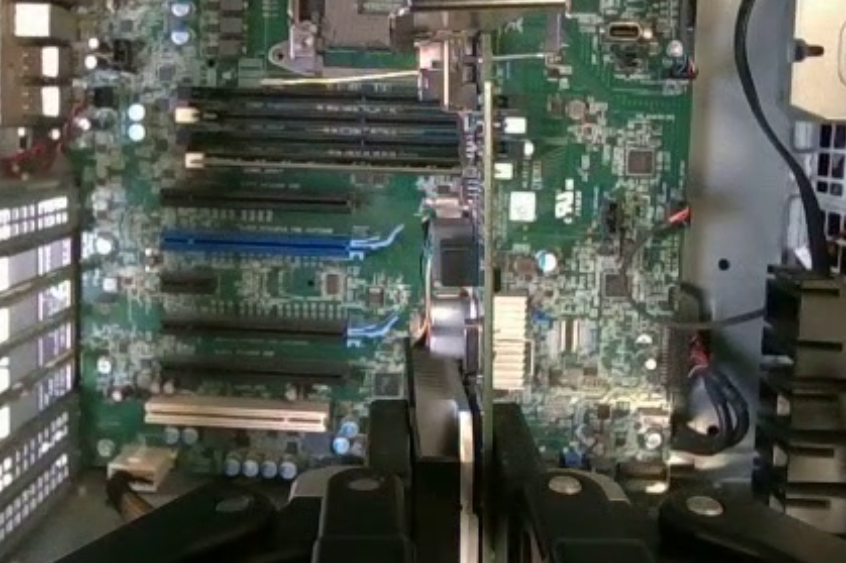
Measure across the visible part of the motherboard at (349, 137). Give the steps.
Real size ≈ 28.6 cm
Opposite edges: (69, 134), (687, 141)
Size in the image = √((687 − 69)² + (141 − 134)²) = 618 px
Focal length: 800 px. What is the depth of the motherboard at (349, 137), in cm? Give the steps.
Depth = focal length × real size ÷ size in the image = 800 × 28.6 ÷ 618 = 37.0 cm
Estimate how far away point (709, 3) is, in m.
0.365
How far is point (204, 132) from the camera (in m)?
0.366
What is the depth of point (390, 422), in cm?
13.6
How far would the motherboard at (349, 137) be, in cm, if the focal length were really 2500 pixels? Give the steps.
Depth = focal length × real size ÷ size in the image = 2500 × 28.6 ÷ 618 = 115.7 cm
